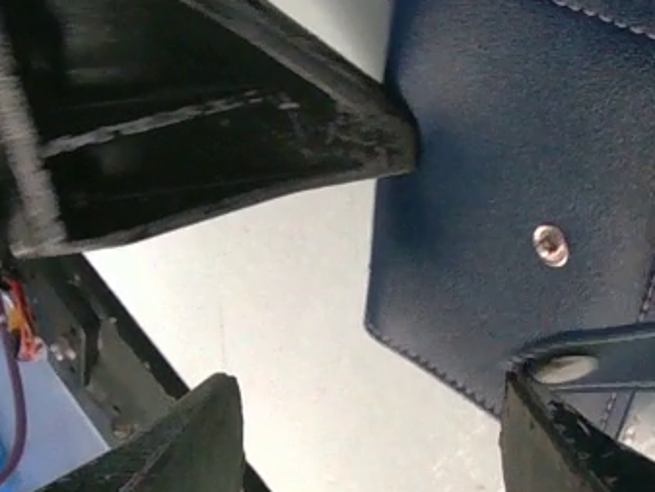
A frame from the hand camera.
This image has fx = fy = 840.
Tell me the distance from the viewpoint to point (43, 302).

45.2 centimetres

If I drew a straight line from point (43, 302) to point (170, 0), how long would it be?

32.2 centimetres

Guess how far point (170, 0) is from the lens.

16.4 centimetres

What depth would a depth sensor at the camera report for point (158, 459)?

9.9 centimetres

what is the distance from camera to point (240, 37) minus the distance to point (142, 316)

-21.5 centimetres

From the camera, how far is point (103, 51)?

16.8 centimetres

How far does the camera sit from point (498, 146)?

16.8 centimetres

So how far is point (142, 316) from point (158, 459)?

29.3 centimetres

